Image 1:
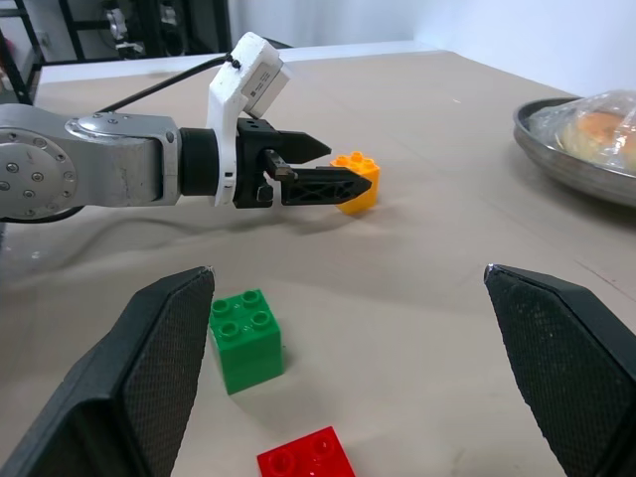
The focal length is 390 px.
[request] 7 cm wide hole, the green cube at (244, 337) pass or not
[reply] Yes
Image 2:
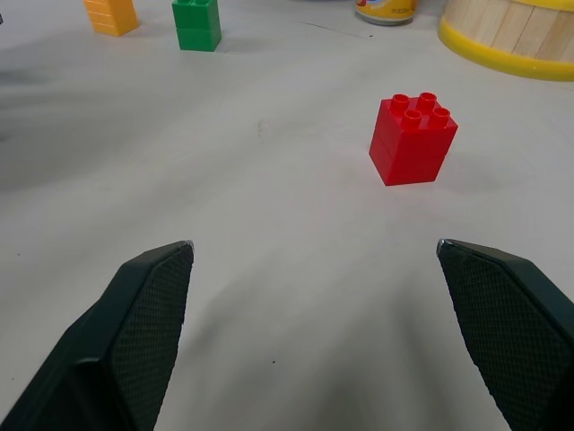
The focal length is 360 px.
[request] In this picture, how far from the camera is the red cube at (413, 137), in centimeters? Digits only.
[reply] 16.9
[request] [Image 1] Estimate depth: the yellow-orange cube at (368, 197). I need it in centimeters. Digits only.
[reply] 32.8
